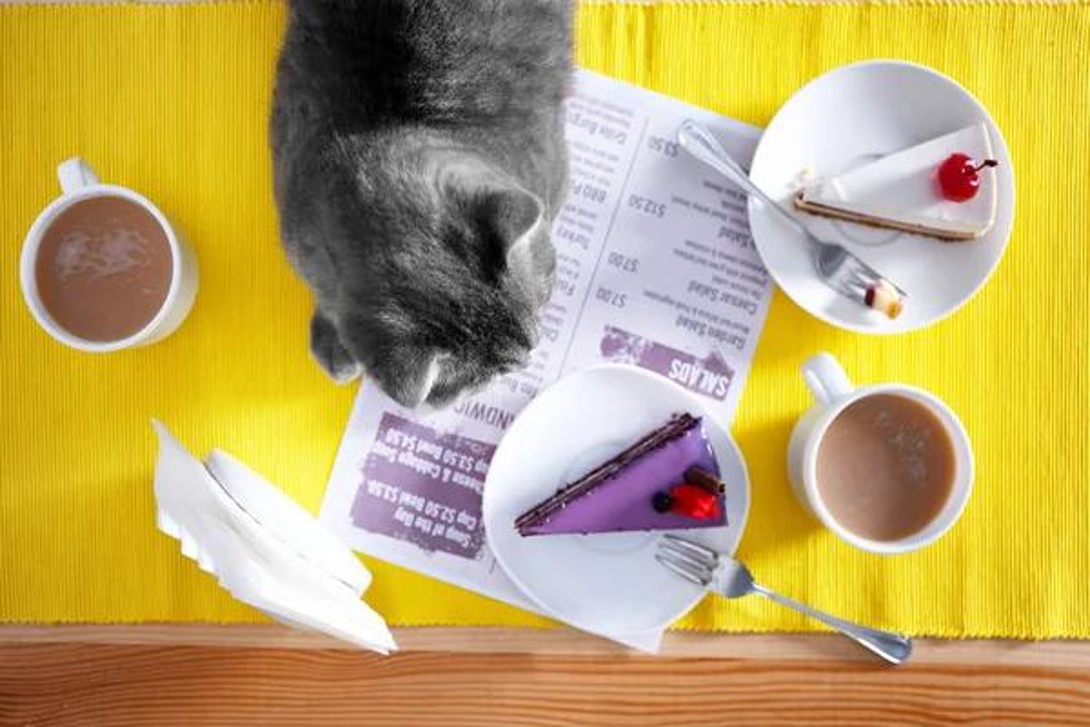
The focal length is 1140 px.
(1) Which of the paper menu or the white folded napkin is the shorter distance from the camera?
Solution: white folded napkin
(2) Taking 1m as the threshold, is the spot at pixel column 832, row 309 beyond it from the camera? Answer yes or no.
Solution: no
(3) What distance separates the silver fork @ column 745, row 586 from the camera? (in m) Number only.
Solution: 0.676
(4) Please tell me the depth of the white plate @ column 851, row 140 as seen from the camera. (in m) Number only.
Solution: 0.686
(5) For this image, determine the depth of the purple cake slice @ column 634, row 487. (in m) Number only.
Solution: 0.678
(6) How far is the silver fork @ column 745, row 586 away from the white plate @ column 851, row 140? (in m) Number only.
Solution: 0.274
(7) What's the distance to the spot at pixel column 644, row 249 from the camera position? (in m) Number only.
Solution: 0.707
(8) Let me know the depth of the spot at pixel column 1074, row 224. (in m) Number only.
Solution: 0.708
